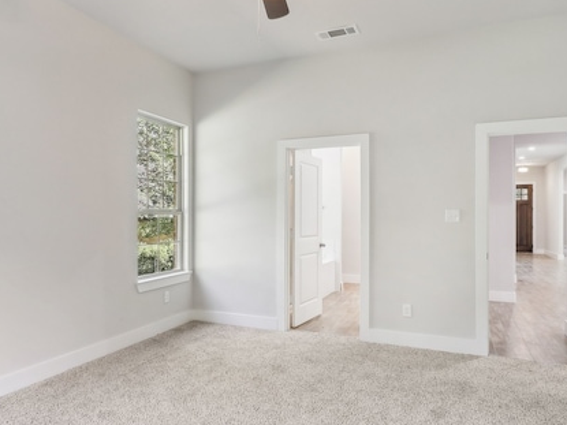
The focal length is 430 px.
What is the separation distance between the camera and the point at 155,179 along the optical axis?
462cm

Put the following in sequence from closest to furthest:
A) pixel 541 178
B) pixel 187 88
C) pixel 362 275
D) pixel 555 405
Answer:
pixel 555 405 < pixel 362 275 < pixel 187 88 < pixel 541 178

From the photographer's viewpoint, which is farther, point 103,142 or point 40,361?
point 103,142

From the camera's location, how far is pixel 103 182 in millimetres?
3833

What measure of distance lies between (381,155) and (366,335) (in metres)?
1.80

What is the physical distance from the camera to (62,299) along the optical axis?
3.39 metres

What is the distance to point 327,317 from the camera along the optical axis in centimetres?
525

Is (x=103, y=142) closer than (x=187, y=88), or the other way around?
(x=103, y=142)

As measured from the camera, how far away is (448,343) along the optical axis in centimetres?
390

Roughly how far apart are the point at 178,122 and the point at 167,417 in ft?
10.8

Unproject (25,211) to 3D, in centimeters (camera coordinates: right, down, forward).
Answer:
(-190, 0, 312)

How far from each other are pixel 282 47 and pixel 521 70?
2.20 meters

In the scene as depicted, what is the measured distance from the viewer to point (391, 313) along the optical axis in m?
4.14

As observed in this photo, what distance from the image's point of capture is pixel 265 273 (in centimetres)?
471

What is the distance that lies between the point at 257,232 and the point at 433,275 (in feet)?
6.25

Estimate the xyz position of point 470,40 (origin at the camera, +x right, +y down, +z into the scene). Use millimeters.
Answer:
(1687, -1543, 3950)

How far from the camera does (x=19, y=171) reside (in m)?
3.10

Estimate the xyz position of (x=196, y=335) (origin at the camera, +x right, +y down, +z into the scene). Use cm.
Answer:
(-91, 129, 436)

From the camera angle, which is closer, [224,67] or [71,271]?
[71,271]

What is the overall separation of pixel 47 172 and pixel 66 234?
0.51 meters

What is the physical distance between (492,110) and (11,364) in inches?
173

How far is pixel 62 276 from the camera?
340 cm

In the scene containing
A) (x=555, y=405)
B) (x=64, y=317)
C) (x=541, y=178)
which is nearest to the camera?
(x=555, y=405)
